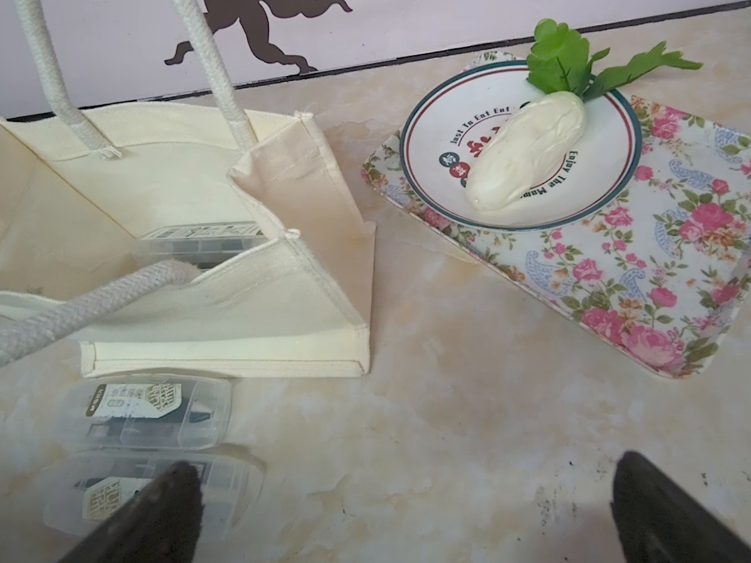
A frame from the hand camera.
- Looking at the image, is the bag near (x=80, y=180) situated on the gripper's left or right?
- Left
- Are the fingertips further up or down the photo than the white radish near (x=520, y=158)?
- Down
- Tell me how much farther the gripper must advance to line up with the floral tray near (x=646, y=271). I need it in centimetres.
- 20.4 cm
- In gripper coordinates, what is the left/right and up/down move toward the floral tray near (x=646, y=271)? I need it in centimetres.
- Right 17.1 cm and down 6.6 cm
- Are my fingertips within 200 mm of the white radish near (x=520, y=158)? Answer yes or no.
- No
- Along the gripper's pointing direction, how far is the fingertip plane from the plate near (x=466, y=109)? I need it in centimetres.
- 36.7 cm
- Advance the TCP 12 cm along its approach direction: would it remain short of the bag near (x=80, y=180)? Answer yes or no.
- Yes
